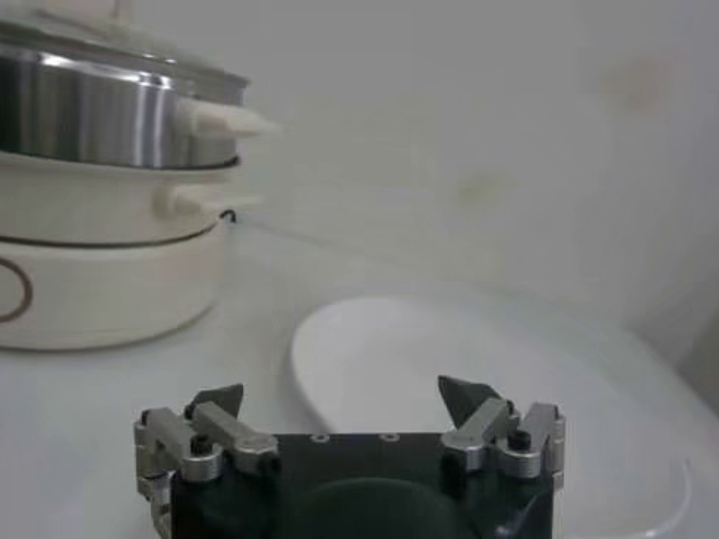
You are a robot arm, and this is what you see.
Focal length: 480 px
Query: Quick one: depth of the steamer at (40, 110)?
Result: Roughly 10.9 in.
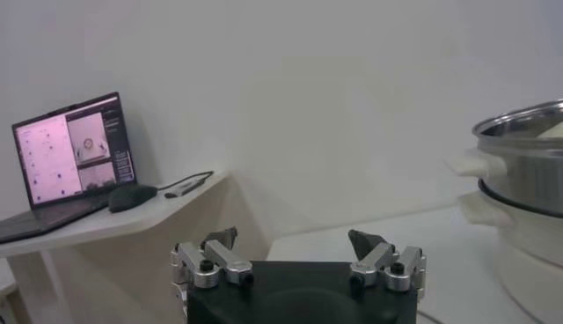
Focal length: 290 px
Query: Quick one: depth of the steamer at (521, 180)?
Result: Roughly 11.4 in.
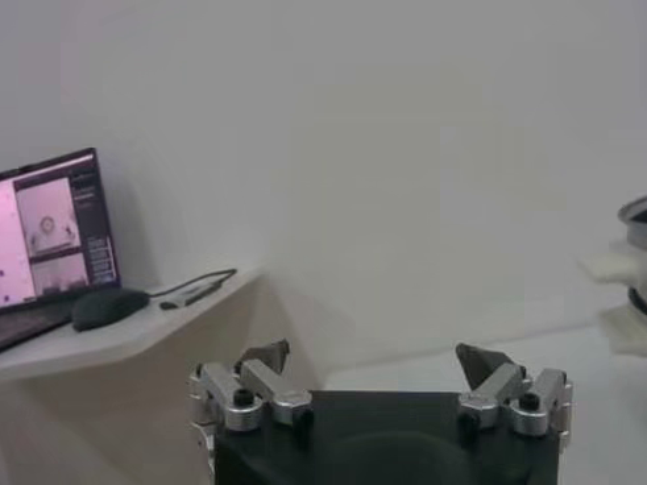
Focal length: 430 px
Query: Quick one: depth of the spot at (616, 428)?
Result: Roughly 16.2 in.
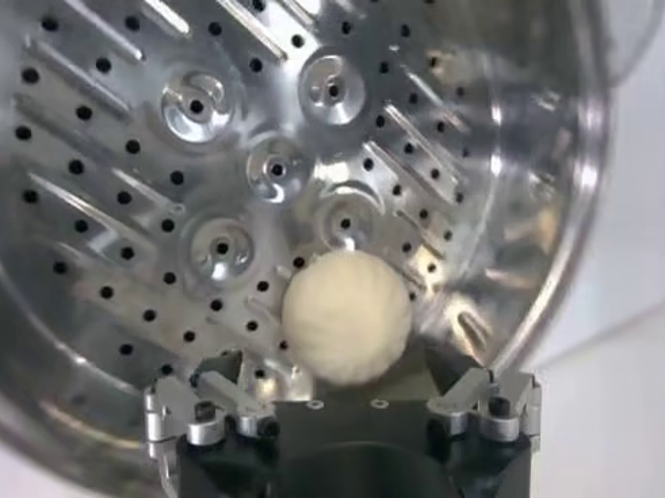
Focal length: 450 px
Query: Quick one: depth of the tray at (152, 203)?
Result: Roughly 8.7 in.
